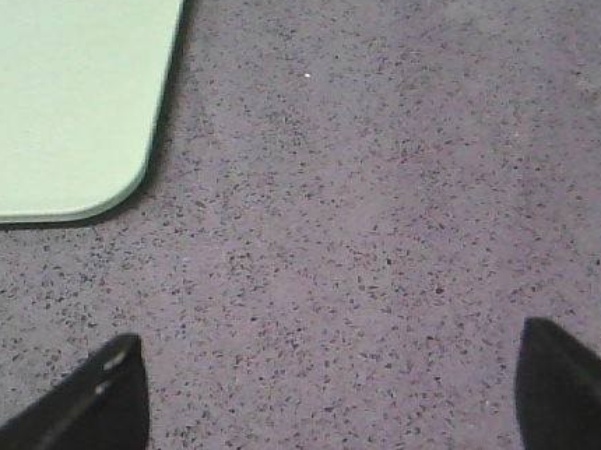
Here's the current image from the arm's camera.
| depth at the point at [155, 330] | 30.1 centimeters |
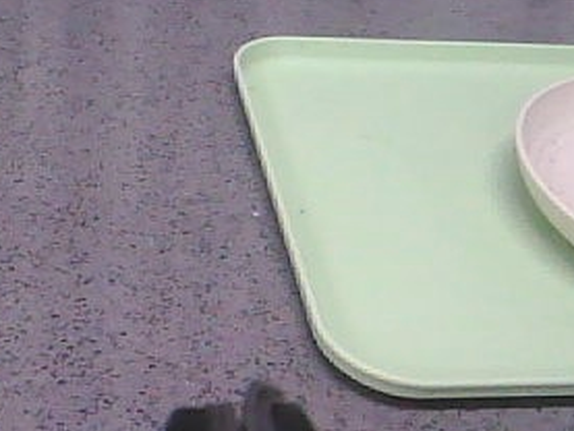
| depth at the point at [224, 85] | 52.8 centimeters |
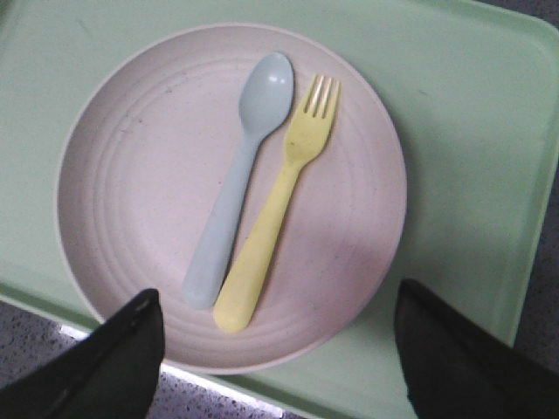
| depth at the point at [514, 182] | 26.2 centimeters |
